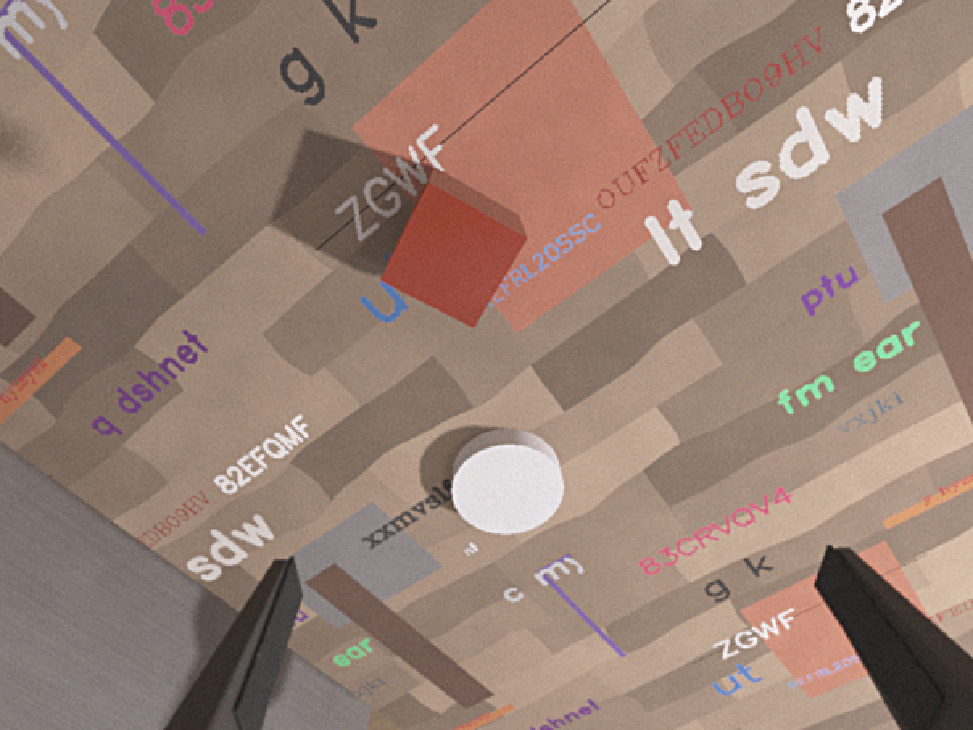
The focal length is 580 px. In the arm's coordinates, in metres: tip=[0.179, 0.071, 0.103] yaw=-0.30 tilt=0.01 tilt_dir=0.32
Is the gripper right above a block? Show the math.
Block: at (455, 248)
Going straight down, the gripper lands at: (505, 289)
Gap right in the image ≈ -0.018 m
Gap up in the image ≈ 0.025 m
Image right, in the arm's axes = (cos(yaw), sin(yaw)) = (cos(-0.30), sin(-0.30)) = (0.955, -0.296)
Image up, in the arm's axes = (-sin(yaw), cos(yaw)) = (0.296, 0.955)
Move = gap right · image right + gap up · image up = -0.018 · (0.955, -0.296) + 0.025 · (0.296, 0.955) = (-0.010, 0.029) m
Goal = tip + move = (0.179, 0.071) + (-0.010, 0.029) = (0.169, 0.100) m
Length of the move = √((-0.010)² + 0.029²) = 0.031 m
Lined up (within 0.02 m)? 0.031 ≥ 0.02, so no
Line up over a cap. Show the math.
Cap: at (506, 481)
Going straight down, the gripper lands at: (505, 289)
Gap right in the image ≈ 0.000 m
Gap up in the image ≈ -0.082 m
Image right, in the arm's axes = (cos(yaw), sin(yaw)) = (cos(-0.30), sin(-0.30)) = (0.955, -0.296)
Image up, in the arm's axes = (-sin(yaw), cos(yaw)) = (0.296, 0.955)
Move = gap right · image right + gap up · image up = 0.000 · (0.955, -0.296) + (-0.082) · (0.296, 0.955) = (-0.024, -0.078) m
Goal = tip + move = (0.179, 0.071) + (-0.024, -0.078) = (0.155, -0.007) m
Length of the move = √((-0.024)² + (-0.078)²) = 0.082 m
Lined up already (within 0.02 m)? 0.082 ≥ 0.02, so no
